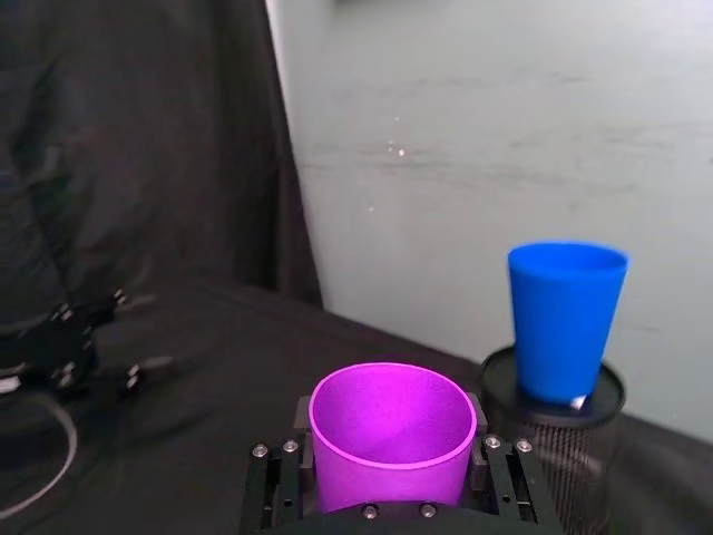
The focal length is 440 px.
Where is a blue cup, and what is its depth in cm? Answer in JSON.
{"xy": [565, 283], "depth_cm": 22.2}
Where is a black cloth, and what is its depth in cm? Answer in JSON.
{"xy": [159, 468], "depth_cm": 35.9}
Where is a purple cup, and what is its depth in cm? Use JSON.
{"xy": [392, 424], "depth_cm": 16.6}
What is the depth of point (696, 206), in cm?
51.2
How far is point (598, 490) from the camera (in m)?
0.26
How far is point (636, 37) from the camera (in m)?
0.50
